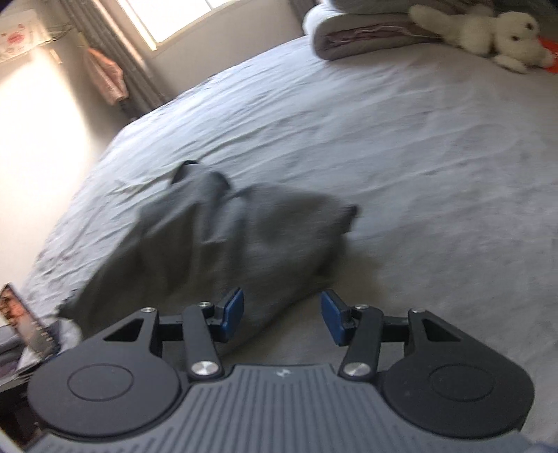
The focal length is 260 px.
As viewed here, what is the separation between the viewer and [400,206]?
0.209 m

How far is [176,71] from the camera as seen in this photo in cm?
202.0

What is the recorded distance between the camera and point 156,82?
6.600ft

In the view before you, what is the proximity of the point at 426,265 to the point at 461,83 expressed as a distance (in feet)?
1.116

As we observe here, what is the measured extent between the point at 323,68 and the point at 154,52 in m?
2.293

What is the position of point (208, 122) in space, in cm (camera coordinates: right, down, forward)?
(-18.9, -28.5, 61.6)

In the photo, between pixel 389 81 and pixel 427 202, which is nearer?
pixel 427 202

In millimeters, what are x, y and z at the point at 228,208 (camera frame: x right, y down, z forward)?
(-49, -21, 237)

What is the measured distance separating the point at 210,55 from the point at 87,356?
8.485 feet

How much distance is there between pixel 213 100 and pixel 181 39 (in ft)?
5.932

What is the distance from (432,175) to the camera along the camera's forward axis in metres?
0.215

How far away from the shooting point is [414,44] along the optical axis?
1.518 feet

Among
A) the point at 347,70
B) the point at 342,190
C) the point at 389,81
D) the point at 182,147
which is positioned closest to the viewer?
the point at 342,190

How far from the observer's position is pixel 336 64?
1.742 feet

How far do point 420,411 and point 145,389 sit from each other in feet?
0.201

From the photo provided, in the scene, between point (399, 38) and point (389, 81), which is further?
point (399, 38)

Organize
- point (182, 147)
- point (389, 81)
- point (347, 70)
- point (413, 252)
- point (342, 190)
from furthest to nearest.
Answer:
point (182, 147) > point (347, 70) > point (389, 81) > point (342, 190) > point (413, 252)

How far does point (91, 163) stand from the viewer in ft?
5.789

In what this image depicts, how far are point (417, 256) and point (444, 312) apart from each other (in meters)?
0.048

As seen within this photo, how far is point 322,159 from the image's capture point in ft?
0.997

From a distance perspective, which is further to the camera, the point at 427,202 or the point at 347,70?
the point at 347,70

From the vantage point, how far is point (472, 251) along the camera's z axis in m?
0.152

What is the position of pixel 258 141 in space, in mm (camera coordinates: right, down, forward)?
(-37, -147, 406)
